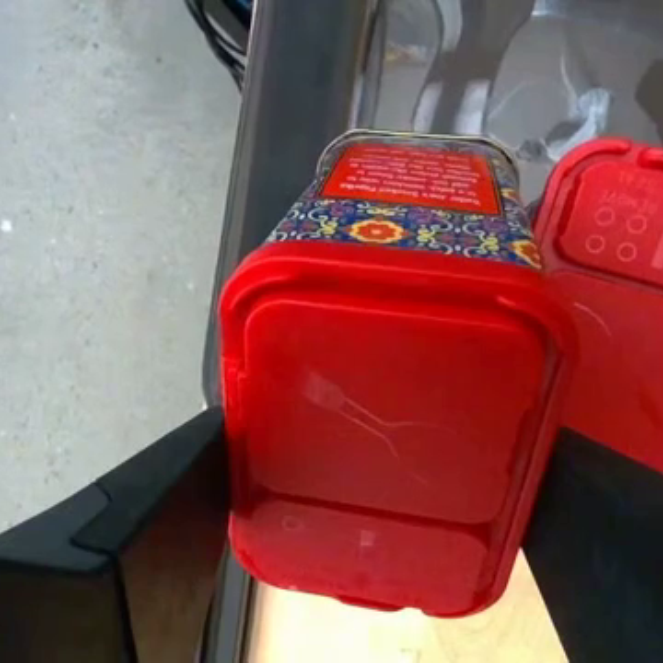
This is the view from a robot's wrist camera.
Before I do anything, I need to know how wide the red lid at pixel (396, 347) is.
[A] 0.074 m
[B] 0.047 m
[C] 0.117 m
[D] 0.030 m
[B] 0.047 m
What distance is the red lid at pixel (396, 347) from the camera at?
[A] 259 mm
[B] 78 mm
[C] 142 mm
[B] 78 mm
